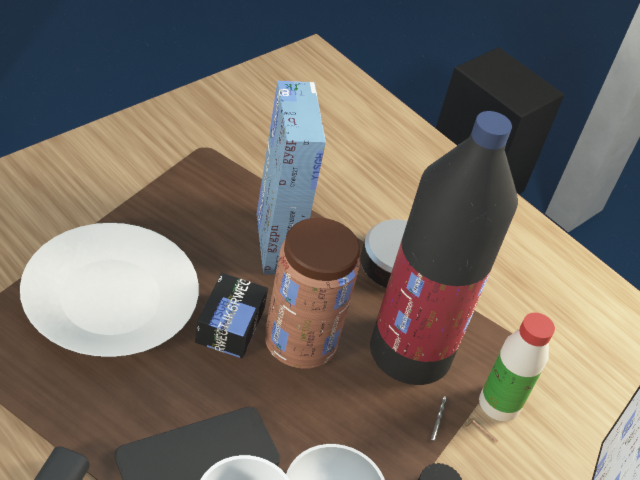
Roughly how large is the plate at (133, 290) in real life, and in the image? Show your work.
Physical size: about 17.6 cm
Opposite edges: (20, 290), (197, 290)
Apparent size = 197 - 20 = 177 px
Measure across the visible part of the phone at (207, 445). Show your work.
Physical size: about 14.2 cm
Opposite edges: (116, 462), (269, 434)
Apparent size = sqrt((269 - 116)^2 + (462 - 434)^2) = 156 px
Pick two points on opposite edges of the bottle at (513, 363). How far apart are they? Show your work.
Physical size: about 4.2 cm
Opposite edges: (498, 356), (538, 376)
Apparent size = sqrt((538 - 498)^2 + (376 - 356)^2) = 45 px
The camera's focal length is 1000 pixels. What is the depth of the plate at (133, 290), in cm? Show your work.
Distance from the camera = focal length * physical size / apparent size = 1000 * 17.6 / 177 = 99.4 cm
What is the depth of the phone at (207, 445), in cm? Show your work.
Distance from the camera = focal length * physical size / apparent size = 1000 * 14.2 / 156 = 91.0 cm
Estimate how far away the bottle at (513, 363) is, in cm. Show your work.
Distance from the camera = focal length * physical size / apparent size = 1000 * 4.2 / 45 = 93.3 cm
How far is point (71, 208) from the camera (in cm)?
111.3
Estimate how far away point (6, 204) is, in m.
1.10
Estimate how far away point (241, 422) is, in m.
0.94
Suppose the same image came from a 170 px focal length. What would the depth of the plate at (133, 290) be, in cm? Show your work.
Distance from the camera = focal length * physical size / apparent size = 170 * 17.6 / 177 = 16.9 cm
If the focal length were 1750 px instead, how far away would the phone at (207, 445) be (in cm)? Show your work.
Distance from the camera = focal length * physical size / apparent size = 1750 * 14.2 / 156 = 159.3 cm
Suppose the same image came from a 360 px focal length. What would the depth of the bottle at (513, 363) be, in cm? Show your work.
Distance from the camera = focal length * physical size / apparent size = 360 * 4.2 / 45 = 33.6 cm
